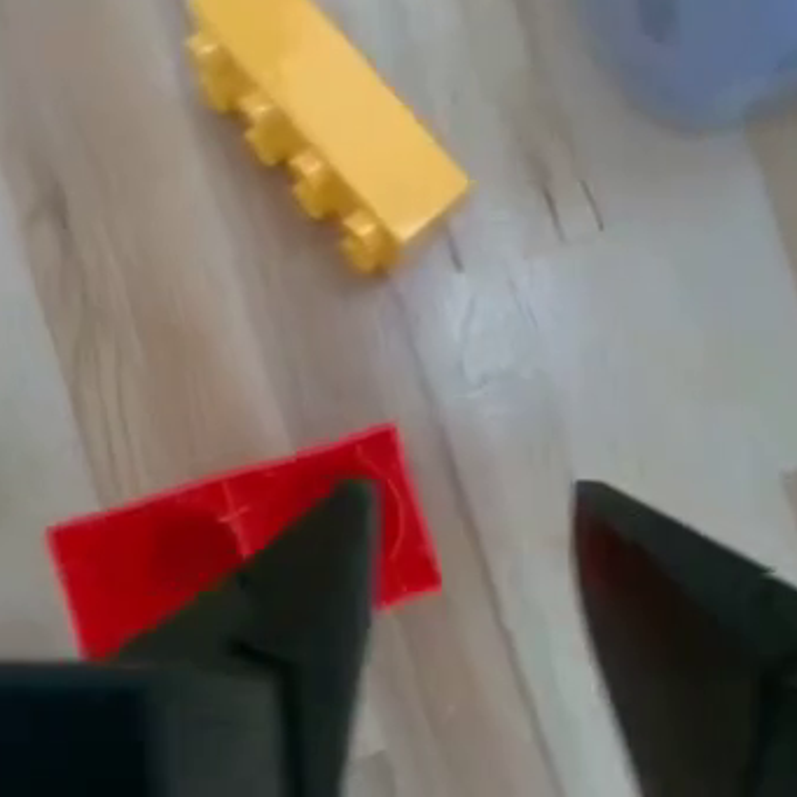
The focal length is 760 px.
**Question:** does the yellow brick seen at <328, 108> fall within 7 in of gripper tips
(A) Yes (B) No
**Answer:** A

